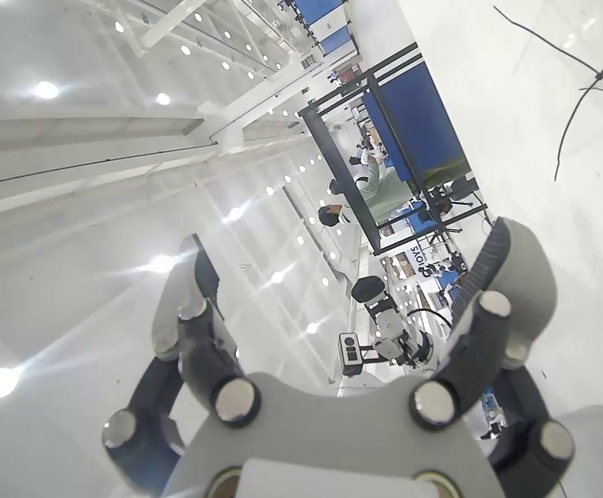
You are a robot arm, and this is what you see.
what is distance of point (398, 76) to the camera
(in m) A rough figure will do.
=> about 1.40 m
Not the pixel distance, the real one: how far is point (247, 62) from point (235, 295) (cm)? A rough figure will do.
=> about 503 cm
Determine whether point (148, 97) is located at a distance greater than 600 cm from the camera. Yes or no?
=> no
